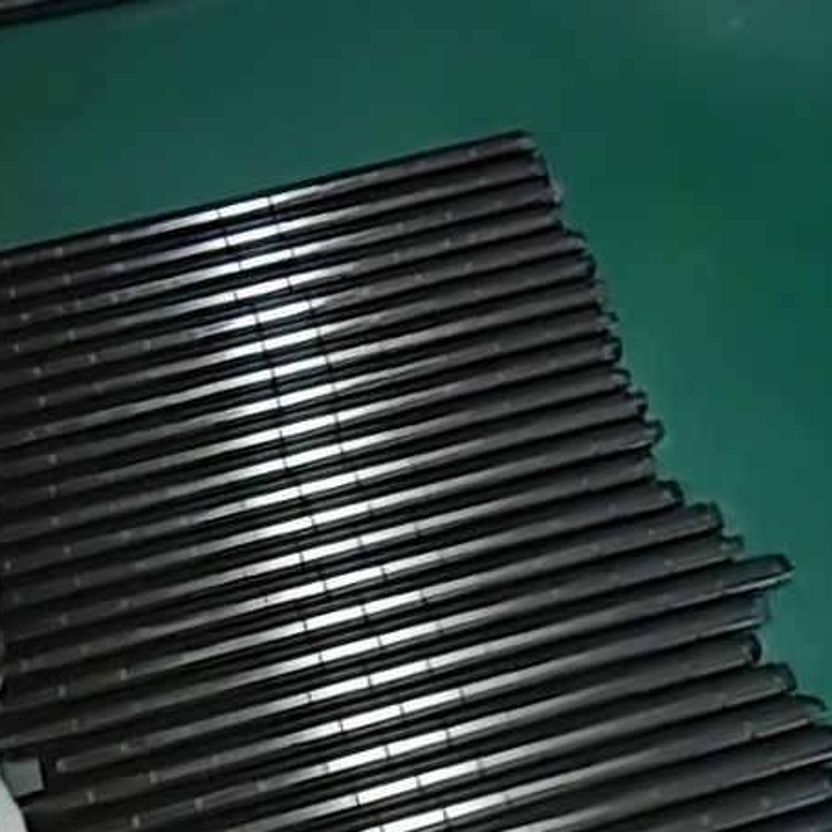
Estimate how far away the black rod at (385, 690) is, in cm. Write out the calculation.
Edge pixels: (54, 766), (758, 624)
True size ≈ 16.0 cm
Apparent size = √((758 − 54)² + (766 − 624)²) = 718 px
Focal length ≈ 1230 px
Distance = focal length × true size / apparent size = 1230 × 16.0 / 718 = 27.4 cm
